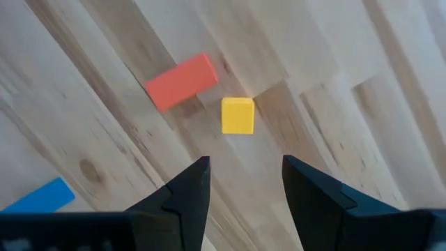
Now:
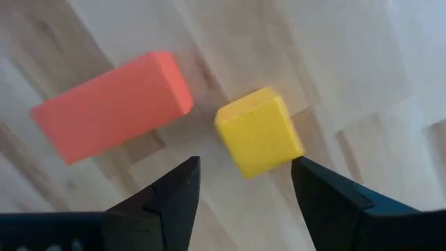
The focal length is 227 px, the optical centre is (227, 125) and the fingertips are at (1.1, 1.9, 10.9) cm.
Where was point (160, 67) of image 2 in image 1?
[206, 60]
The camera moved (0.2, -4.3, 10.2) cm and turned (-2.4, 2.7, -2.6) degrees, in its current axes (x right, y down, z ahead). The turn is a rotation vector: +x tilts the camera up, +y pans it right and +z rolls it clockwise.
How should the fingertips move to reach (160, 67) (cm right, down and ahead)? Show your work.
Match in image 1: (206, 60)
Lens distortion: small
Without the rotation = (206, 60) rotated by (2.4, -2.7, 2.6) degrees = (198, 48)
Disparity in x = 198 - 160 = 38 px
Pixels from centre = 198 - 227 = -29 px
Depth = (focal length * move right - pixels from centre * move ahead) / disparity = (227 * 0.2 - (-29) * 10.2) / 38 = (45.4 - (-295.8)) / 38 = 341.2 / 38 = 9.0 cm
Right of the camera = (x - centre x) * depth / focal length = (160 - 227) * 9.0 / 227 = -2.7 cm
Down from the camera = (y - centre y) * depth / focal length = (67 - 125) * 9.0 / 227 = -2.3 cm
Offset = (right, down, depth) - fingertips = (-2.7, -2.3, 9.0) - (1.1, 1.9, 10.9) = (-3.8, -4.2, -1.9) cm
Would the fingertips close on that exact spot? no
